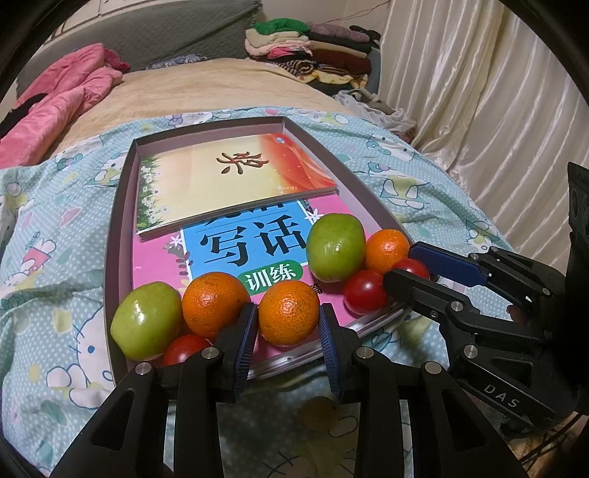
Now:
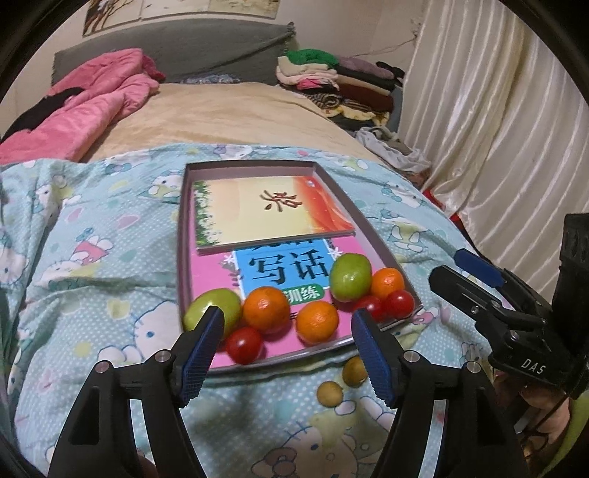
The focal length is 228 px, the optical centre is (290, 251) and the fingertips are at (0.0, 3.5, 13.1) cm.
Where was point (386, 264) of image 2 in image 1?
[383, 225]
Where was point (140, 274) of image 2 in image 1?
[74, 276]
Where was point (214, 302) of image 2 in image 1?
[140, 303]
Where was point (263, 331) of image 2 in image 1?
[211, 337]
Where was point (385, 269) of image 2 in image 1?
[383, 231]
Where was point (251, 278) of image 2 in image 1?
[203, 262]
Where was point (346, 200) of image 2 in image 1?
[323, 152]
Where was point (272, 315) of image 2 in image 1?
[221, 313]
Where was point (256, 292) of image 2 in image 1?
[194, 284]
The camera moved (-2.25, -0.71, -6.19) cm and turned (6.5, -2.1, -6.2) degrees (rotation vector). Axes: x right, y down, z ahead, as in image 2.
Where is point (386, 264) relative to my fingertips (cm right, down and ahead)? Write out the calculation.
Same point in image 1: (383, 225)
Lens distortion: small
With the camera's turn undone = (383, 225) rotated by (-6.5, 2.1, 6.2) degrees = (393, 261)
Disparity in x = 393 - 386 = 7 px, too small to triangulate
Estimated depth ≈ 25.3 cm
Right of the camera ≈ 11.4 cm
Down from the camera ≈ 1.4 cm
From the fingertips = (right, down, depth) - fingertips = (11.4, 1.4, 25.3) - (0.0, 3.5, 13.1) = (11.4, -2.1, 12.2) cm
Would the fingertips close on that exact spot? no
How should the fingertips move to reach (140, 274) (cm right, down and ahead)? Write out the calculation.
Same point in image 1: (74, 276)
Lens distortion: too large to triangulate
Estimated depth ≈ 18.1 cm
Right of the camera ≈ -14.1 cm
Down from the camera ≈ 2.1 cm
From the fingertips = (right, down, depth) - fingertips = (-14.1, 2.1, 18.1) - (0.0, 3.5, 13.1) = (-14.1, -1.4, 5.0) cm
Would the fingertips close on that exact spot? no
